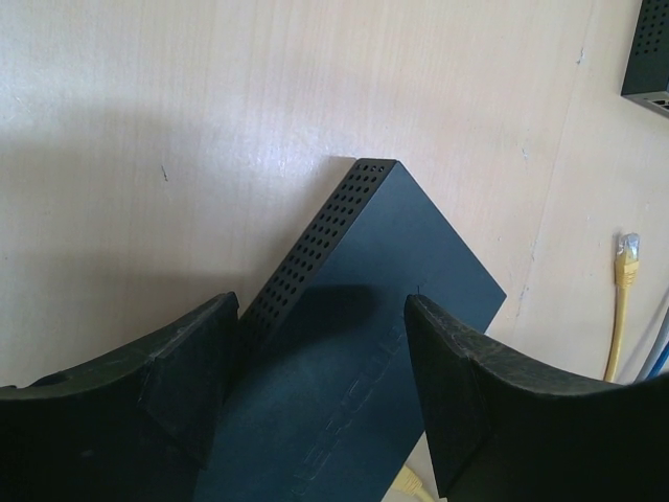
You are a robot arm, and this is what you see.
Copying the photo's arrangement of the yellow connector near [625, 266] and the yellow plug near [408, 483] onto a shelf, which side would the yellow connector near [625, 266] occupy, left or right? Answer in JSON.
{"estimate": "right"}
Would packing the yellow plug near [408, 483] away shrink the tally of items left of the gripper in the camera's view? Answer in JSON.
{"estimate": "no"}
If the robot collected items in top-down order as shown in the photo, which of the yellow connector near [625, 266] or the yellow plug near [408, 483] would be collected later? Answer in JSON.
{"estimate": "the yellow plug"}
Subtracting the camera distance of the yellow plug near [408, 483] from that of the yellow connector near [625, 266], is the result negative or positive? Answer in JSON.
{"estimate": "positive"}
